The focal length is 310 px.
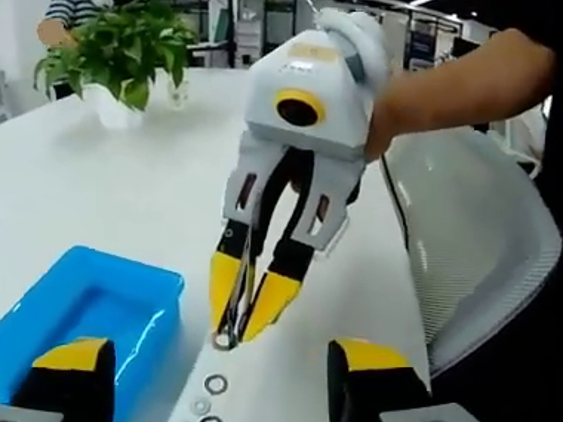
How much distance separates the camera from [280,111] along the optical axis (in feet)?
0.534

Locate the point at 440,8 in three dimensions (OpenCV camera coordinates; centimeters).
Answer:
(336.1, -381.3, 459.8)

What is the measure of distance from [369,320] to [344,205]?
0.525 ft

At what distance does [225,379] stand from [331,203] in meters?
0.159

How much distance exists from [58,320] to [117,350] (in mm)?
67

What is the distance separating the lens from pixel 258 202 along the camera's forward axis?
196 millimetres

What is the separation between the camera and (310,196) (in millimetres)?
192

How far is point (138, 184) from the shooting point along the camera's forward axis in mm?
467

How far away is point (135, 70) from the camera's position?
1.883 feet

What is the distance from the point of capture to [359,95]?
0.156 metres

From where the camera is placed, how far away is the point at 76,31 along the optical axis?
0.549 metres

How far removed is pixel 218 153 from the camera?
1.966 feet

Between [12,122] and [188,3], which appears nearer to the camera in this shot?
[12,122]

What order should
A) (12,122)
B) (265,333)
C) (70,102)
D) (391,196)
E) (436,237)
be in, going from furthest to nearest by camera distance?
(70,102) > (12,122) > (391,196) > (436,237) > (265,333)

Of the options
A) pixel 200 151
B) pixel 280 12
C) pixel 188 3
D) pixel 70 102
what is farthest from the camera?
pixel 280 12

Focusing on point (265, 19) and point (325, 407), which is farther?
point (265, 19)

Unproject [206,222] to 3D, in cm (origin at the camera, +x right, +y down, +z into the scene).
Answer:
(-9.7, 1.6, 39.9)

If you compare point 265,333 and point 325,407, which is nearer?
point 325,407

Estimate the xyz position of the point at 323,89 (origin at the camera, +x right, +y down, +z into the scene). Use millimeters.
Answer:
(22, -58, 144)

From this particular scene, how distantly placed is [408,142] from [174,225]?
1.510 ft

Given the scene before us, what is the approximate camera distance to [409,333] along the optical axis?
0.915 ft

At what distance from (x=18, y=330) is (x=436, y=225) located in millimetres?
487

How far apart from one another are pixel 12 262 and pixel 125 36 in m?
0.510
